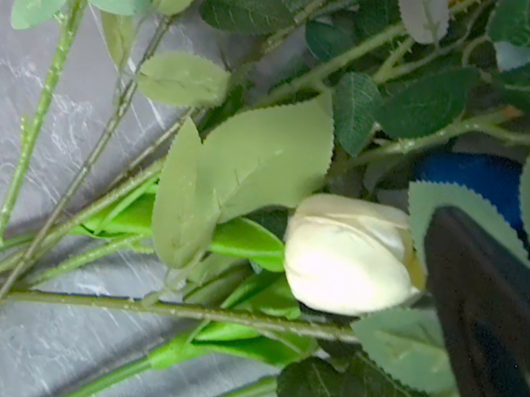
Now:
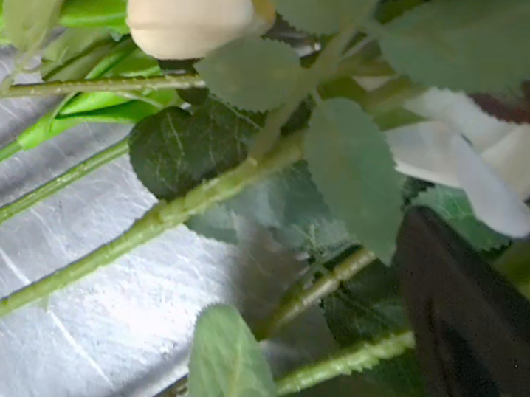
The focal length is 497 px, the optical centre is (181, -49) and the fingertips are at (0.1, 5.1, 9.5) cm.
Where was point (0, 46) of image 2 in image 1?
[135, 253]
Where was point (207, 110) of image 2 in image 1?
[358, 371]
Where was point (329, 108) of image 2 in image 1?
out of view
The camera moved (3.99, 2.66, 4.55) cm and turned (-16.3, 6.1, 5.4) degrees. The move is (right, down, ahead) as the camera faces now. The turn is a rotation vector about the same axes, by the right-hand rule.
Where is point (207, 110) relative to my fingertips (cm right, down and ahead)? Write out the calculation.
Same point in image 1: (358, 371)
Lens distortion: small
Without the rotation = (358, 371) rotated by (16.3, -6.1, -5.4) degrees = (303, 151)
Disparity in x = 303 - 207 = 96 px
Pixels from centre = 303 - 181 = 122 px
Depth = (focal length · move right - pixels from centre · move ahead) / disparity = (497 · 3.99 - 122 · 4.55) / 96 = (1983.03 - 555.1) / 96 = 1427.93 / 96 = 14.9 cm
Right of the camera ≈ 0.8 cm
Down from the camera ≈ 4.4 cm
From the fingertips = (right, down, depth) - fingertips = (0.8, 4.4, 14.9) - (0.1, 5.1, 9.5) = (0.7, -0.7, 5.4) cm
Between the fingers? no
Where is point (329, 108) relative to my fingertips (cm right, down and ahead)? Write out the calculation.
Same point in image 1: out of view, so can't triangulate
Estimated depth ≈ 11.4 cm
Right of the camera ≈ 3.4 cm
Down from the camera ≈ 3.4 cm
From the fingertips = (right, down, depth) - fingertips = (3.4, 3.4, 11.4) - (0.1, 5.1, 9.5) = (3.3, -1.7, 1.9) cm
Between the fingers? no
